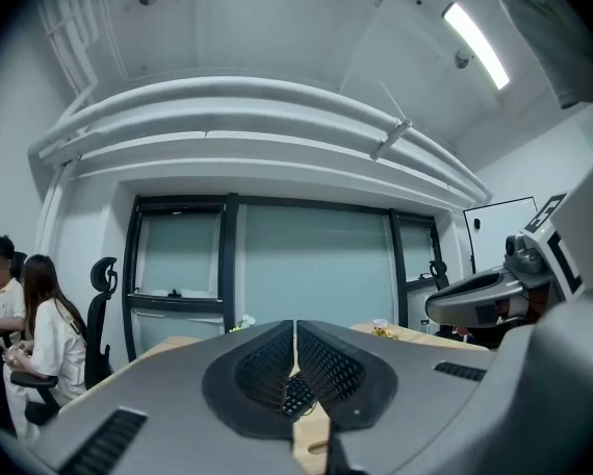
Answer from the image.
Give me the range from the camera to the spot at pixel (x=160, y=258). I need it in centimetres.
105.4
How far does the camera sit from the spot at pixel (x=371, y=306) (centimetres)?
135.1
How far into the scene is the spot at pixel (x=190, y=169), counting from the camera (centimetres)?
93.0
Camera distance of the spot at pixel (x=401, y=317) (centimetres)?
131.2
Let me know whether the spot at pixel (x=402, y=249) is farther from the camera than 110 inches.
no
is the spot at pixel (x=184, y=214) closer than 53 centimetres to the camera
no
